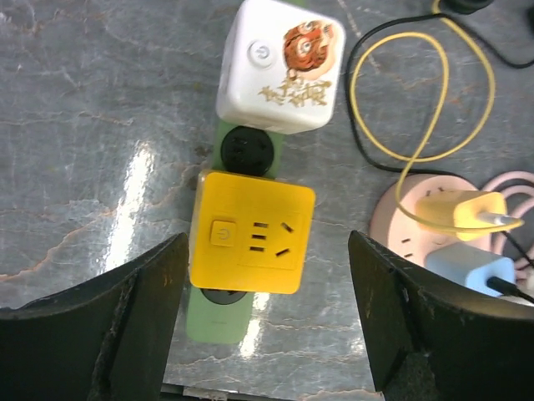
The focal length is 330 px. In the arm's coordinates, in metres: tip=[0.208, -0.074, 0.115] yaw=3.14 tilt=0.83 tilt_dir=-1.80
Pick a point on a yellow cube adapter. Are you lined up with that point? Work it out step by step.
Yellow cube adapter: pixel (251, 225)
Spot straight below the gripper: (259, 235)
Error right in the image ≈ -0.004 m
Error up in the image ≈ 0.005 m
Image right, in the arm's axes = (cos(yaw), sin(yaw)) = (cos(3.14), sin(3.14)) = (-1.000, 0.002)
Image up, in the arm's axes = (-sin(yaw), cos(yaw)) = (-0.002, -1.000)
Move = error right · image right + error up · image up = -0.004 · (-1.000, 0.002) + 0.005 · (-0.002, -1.000) = (0.004, -0.005) m
New position = tip + move = (0.208, -0.074) + (0.004, -0.005) = (0.212, -0.079) m
Distance to move = √(0.004² + (-0.005)²) = 0.006 m
Lined up (within 0.02 m)? 0.006 < 0.02, so yes
